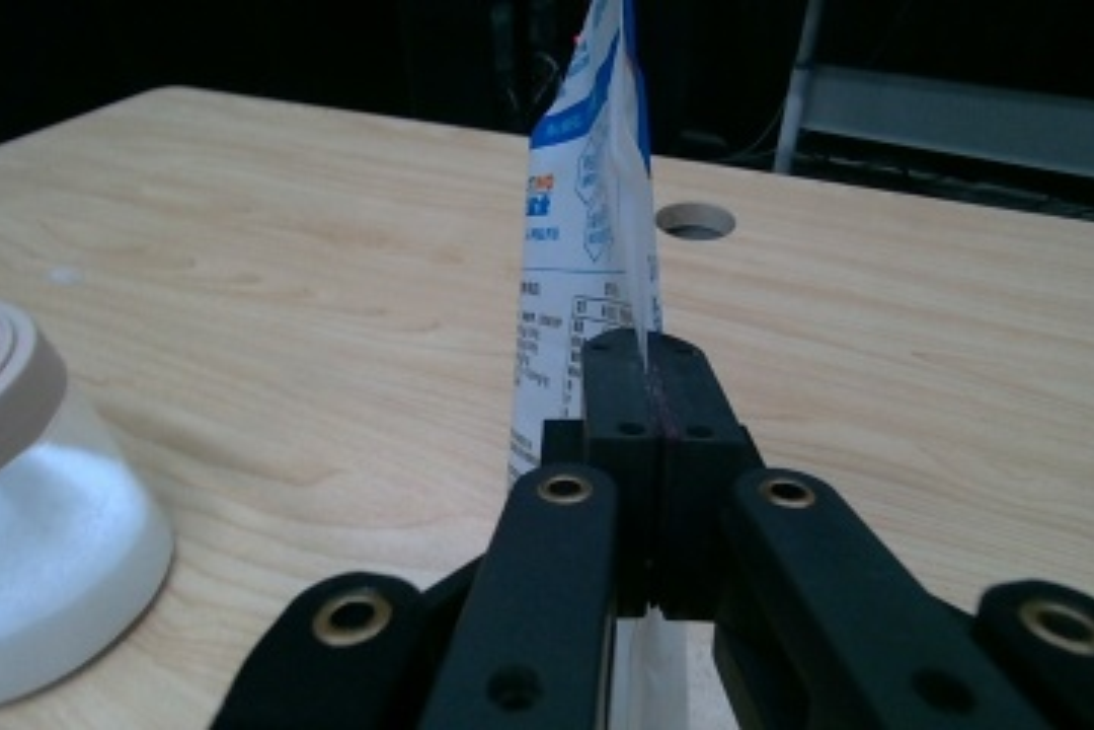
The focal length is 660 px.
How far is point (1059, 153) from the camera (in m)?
1.324
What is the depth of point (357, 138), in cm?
52.0
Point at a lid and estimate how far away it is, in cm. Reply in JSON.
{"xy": [4, 375], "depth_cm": 16.3}
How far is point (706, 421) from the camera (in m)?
0.084
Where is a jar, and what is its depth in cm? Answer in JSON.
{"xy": [53, 524], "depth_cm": 17.9}
